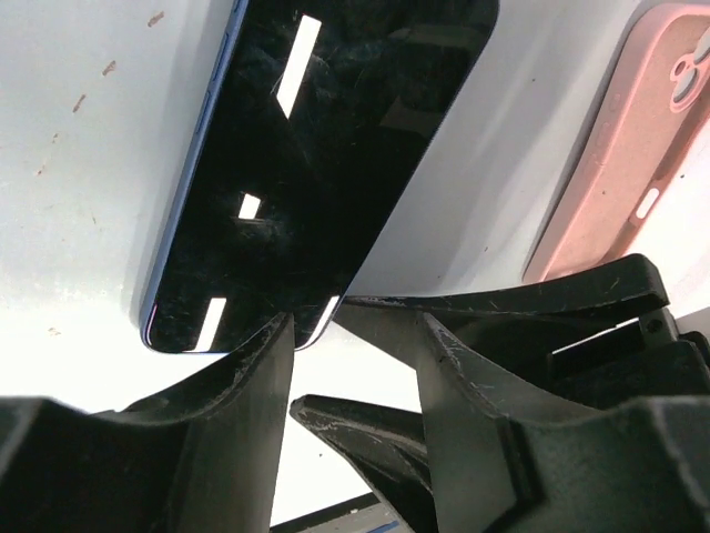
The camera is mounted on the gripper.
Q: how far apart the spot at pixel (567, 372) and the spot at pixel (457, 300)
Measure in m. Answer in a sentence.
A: The distance from the spot at pixel (567, 372) to the spot at pixel (457, 300) is 0.050 m.
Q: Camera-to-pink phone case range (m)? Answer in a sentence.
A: From the look of it, the pink phone case is 0.215 m from the camera.
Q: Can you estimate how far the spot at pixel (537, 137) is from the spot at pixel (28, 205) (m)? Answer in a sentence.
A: distance from the spot at pixel (28, 205) to the spot at pixel (537, 137) is roughly 0.178 m
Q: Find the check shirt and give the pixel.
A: The camera can't see the check shirt from here.
